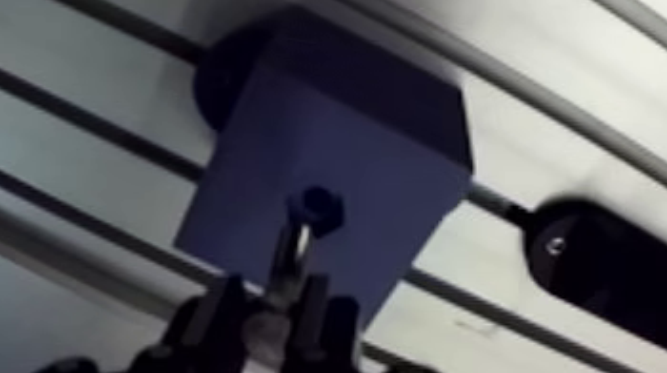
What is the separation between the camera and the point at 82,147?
12.23 inches

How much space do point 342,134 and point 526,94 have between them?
103 mm

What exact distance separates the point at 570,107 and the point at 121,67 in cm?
18.5

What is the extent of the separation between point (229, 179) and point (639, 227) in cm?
18.2

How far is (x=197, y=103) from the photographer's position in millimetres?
283

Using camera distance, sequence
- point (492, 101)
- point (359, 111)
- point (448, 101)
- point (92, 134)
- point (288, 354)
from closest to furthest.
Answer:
point (288, 354) < point (359, 111) < point (448, 101) < point (492, 101) < point (92, 134)

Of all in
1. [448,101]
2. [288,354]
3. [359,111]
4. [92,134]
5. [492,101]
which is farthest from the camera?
[92,134]

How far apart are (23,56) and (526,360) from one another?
0.27 metres

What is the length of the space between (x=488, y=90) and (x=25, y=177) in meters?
0.21

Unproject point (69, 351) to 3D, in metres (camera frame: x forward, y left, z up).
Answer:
(0.356, 0.138, -0.083)

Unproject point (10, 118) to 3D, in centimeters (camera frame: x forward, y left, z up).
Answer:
(30.7, 14.6, 3.2)

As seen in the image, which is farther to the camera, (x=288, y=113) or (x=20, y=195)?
(x=20, y=195)

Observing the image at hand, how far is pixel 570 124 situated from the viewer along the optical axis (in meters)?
0.29

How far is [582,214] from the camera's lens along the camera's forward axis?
0.29 meters

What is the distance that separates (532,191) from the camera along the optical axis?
11.75 inches

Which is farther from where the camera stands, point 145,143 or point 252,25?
point 145,143

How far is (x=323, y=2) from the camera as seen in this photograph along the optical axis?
0.888ft

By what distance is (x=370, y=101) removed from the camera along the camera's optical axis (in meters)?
0.23

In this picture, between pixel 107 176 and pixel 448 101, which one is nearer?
pixel 448 101

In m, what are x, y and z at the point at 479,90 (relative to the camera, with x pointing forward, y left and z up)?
(0.280, -0.056, 0.038)

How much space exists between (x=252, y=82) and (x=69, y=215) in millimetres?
161

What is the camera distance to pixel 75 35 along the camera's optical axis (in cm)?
28.6

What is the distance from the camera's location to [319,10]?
10.70 inches
